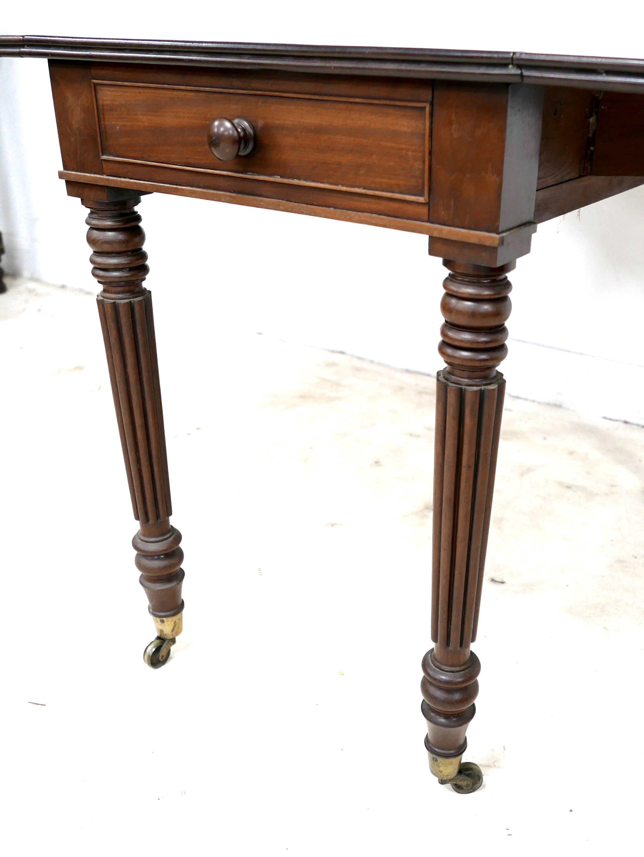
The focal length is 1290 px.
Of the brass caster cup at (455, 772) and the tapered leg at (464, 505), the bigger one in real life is the tapered leg.
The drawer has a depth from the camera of 4.1 feet.
